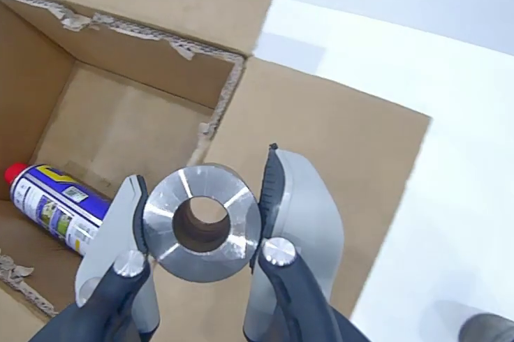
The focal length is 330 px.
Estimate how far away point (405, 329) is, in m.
0.31
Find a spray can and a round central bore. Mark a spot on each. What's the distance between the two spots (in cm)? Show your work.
Spray can: pixel (47, 195), depth ~ 36.8 cm
Round central bore: pixel (193, 231), depth ~ 10.5 cm
Offset in the image plane ~ 17.9 cm
Depth offset = 36.8 - 10.5 = 26.3 cm
Distance = sqrt(offset in the image plane**2 + depth offset**2) = sqrt(17.9**2 + 26.3**2) = 31.8 cm
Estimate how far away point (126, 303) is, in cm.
8.0
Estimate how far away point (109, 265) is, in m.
0.09
